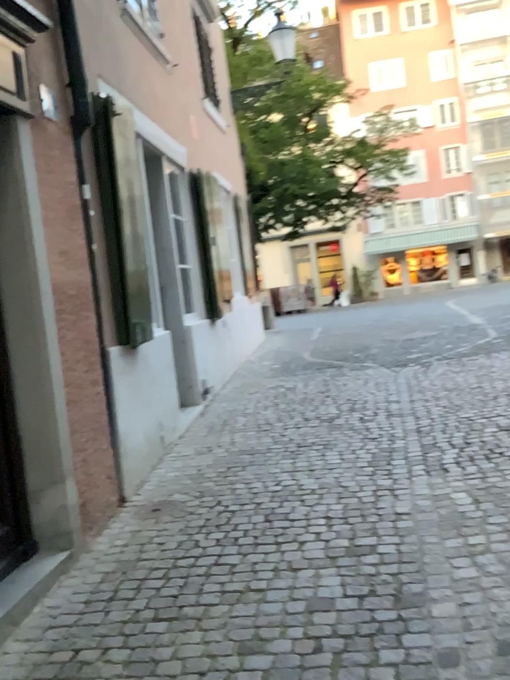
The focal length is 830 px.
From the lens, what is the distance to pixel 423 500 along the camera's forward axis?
407 centimetres

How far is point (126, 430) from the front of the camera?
4.93m

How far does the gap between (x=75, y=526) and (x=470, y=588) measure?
1.91m

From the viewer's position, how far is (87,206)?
459 cm

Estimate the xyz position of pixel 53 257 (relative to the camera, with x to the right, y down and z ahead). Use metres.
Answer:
(-0.98, -0.41, 4.07)

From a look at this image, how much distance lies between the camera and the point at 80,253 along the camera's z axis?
4399mm

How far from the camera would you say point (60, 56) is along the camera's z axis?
14.4 feet

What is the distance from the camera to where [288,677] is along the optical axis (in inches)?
104

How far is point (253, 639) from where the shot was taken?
9.53 feet

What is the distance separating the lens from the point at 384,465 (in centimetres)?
473

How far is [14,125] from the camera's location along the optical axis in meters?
3.82

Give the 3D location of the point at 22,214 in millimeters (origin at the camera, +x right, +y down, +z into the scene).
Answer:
(-1079, -583, 3863)

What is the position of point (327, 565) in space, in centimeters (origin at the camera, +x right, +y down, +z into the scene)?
(30, 92, 345)
